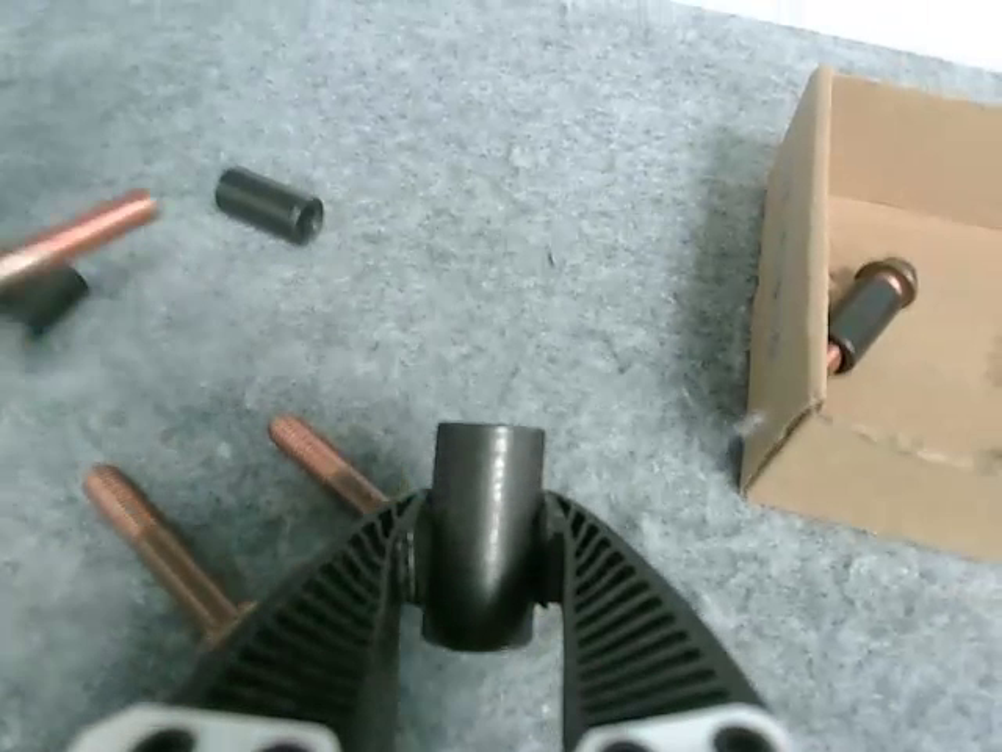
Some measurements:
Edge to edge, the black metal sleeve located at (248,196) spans 1.6 cm.
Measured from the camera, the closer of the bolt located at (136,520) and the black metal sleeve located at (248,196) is the bolt.
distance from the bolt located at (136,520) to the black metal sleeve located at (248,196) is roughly 11.9 cm
